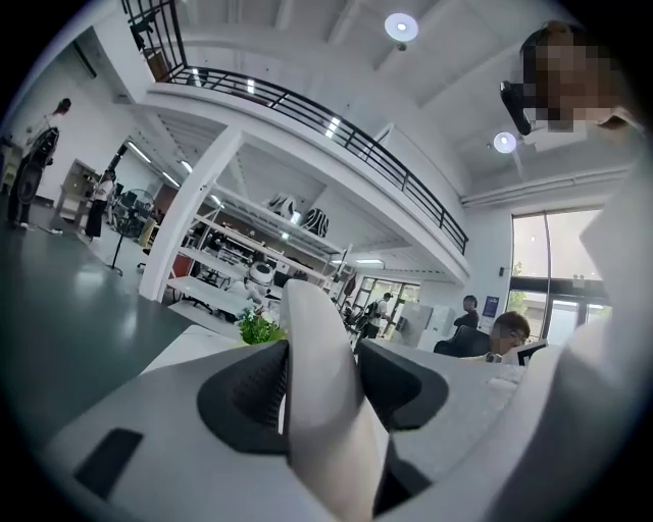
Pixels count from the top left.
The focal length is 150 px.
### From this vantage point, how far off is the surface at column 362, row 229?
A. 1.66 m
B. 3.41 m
B.

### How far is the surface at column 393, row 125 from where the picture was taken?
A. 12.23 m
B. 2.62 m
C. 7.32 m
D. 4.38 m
B.

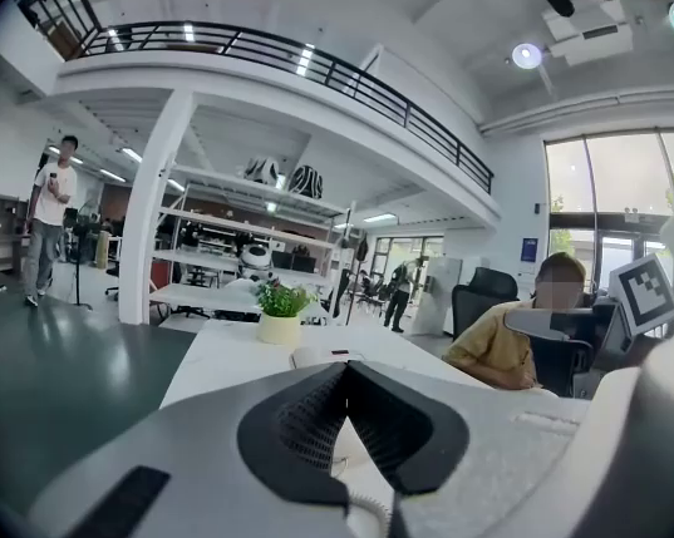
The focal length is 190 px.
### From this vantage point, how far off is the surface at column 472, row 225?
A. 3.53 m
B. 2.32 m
A.

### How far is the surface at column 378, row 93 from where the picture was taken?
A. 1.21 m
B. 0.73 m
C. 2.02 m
C.

